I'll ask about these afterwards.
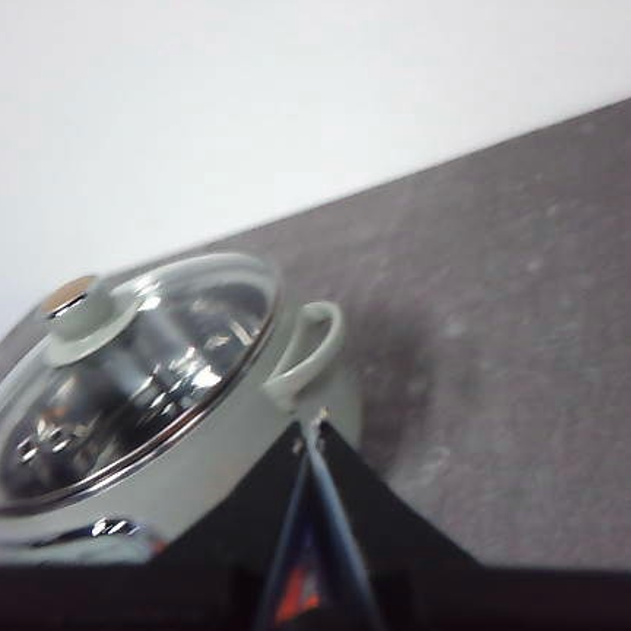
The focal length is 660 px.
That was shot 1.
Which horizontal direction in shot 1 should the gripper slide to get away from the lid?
right

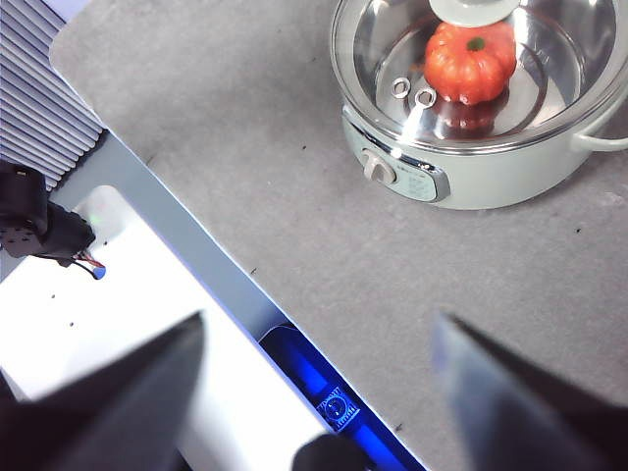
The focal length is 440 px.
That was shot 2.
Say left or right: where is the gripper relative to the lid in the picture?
left

